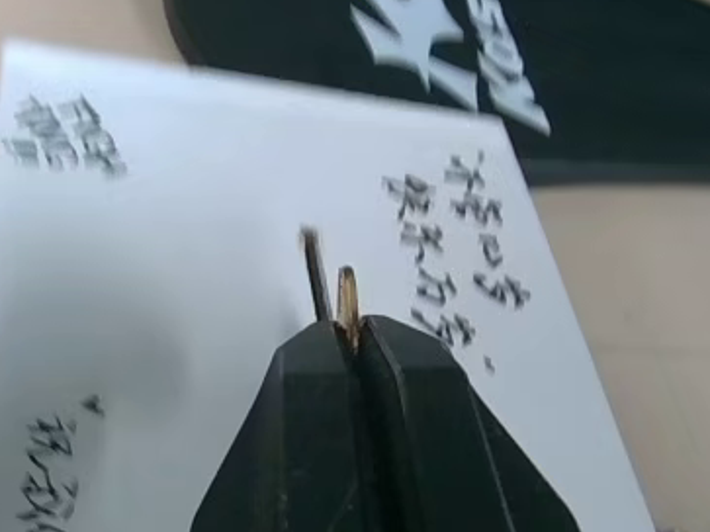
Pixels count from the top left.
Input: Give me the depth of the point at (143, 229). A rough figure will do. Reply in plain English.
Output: Estimated at 14 centimeters.
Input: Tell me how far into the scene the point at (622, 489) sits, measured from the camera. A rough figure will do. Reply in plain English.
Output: About 15 centimeters from the camera.
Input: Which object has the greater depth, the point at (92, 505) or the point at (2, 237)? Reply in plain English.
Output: The point at (2, 237), I'd say.
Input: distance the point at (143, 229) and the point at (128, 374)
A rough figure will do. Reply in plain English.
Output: Estimated: 3 centimeters.
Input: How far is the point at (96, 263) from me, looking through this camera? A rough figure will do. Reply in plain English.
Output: Around 13 centimeters.
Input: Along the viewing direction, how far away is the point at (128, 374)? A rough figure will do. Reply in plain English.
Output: Its depth is about 12 centimeters.
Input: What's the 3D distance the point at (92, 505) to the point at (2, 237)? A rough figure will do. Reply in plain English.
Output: 5 centimeters or so.
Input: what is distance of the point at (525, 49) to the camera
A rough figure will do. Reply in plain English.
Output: That's 49 centimeters.
